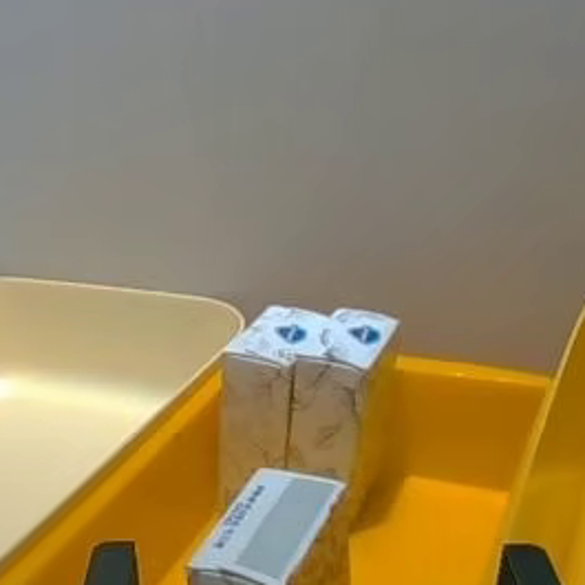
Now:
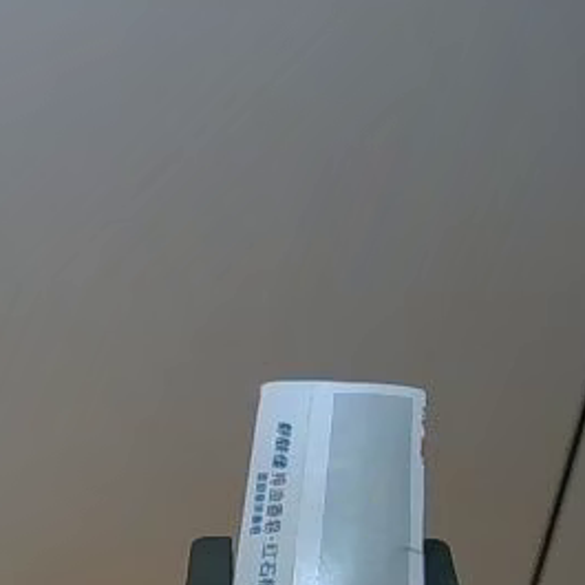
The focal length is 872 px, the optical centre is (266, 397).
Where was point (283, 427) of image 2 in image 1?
out of view
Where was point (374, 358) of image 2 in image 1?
out of view
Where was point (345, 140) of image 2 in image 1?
out of view
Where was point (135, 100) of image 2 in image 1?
out of view
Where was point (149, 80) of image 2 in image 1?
out of view
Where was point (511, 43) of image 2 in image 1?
out of view
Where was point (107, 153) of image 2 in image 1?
out of view
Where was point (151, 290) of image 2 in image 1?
out of view
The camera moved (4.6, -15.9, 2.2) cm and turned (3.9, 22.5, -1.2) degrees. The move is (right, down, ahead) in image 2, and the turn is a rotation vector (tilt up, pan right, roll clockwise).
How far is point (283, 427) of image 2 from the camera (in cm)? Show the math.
Match in image 1: out of view, so can't triangulate
Estimated depth: about 16.6 cm
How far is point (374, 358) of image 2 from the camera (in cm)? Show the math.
Match in image 1: out of view, so can't triangulate
Estimated depth: about 38.2 cm
